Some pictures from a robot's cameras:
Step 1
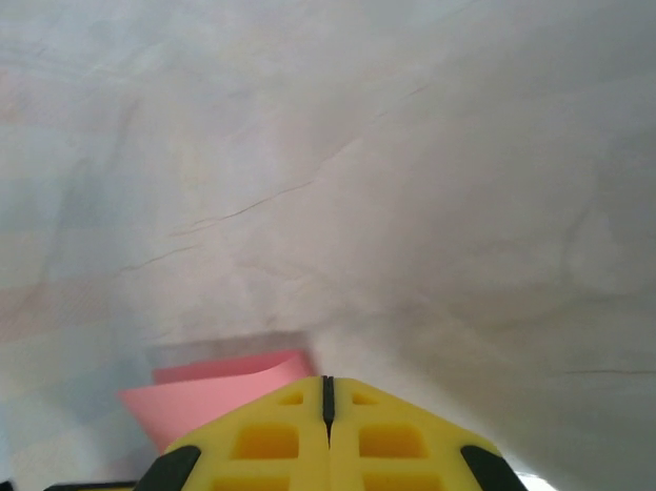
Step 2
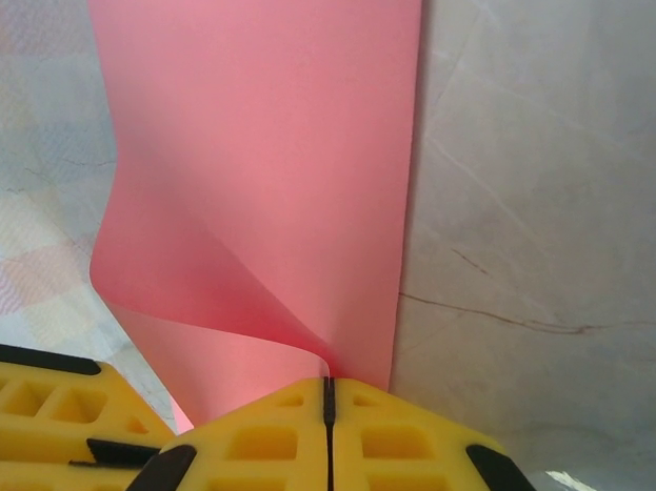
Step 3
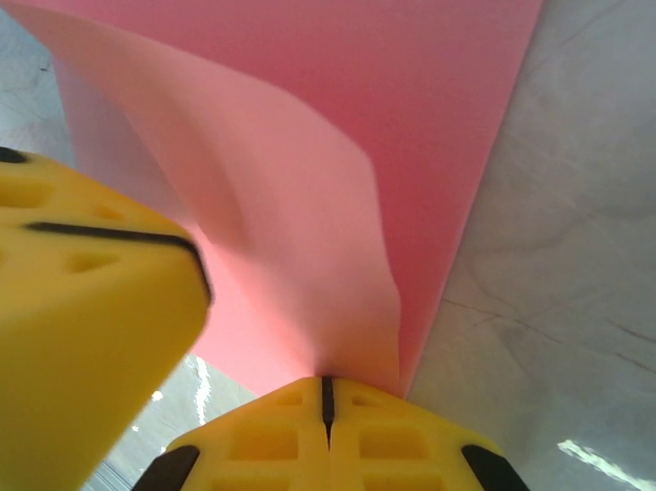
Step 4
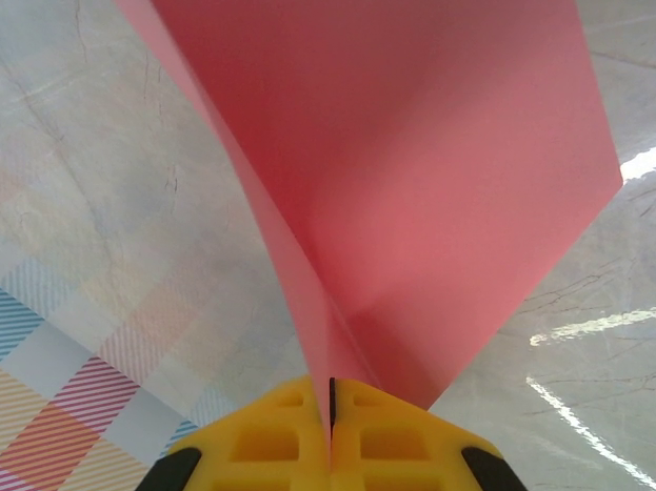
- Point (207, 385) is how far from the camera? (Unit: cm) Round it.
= 40
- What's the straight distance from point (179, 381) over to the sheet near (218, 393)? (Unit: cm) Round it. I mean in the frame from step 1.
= 3
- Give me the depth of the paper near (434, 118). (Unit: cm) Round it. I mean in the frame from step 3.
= 6
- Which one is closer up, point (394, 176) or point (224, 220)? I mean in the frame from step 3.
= point (394, 176)
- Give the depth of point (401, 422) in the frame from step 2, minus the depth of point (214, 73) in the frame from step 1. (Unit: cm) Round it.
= -6
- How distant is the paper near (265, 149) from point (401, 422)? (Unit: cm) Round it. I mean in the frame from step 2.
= 6
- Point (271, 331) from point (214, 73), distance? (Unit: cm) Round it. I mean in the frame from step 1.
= 8
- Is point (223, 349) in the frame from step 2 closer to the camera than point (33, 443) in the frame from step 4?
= Yes.
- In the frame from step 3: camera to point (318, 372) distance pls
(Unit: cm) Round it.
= 9
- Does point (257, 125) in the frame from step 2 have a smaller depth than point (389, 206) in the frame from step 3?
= No.
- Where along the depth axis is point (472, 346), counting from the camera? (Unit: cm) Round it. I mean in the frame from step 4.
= 14
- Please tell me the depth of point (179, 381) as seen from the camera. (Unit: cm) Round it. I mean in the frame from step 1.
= 17
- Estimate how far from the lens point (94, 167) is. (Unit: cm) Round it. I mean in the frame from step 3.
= 10
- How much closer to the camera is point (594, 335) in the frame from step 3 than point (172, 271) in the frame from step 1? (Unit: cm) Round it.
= 10
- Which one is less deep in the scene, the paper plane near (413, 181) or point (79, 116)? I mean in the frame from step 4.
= paper plane near (413, 181)
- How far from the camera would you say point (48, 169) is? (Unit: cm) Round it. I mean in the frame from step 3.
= 7
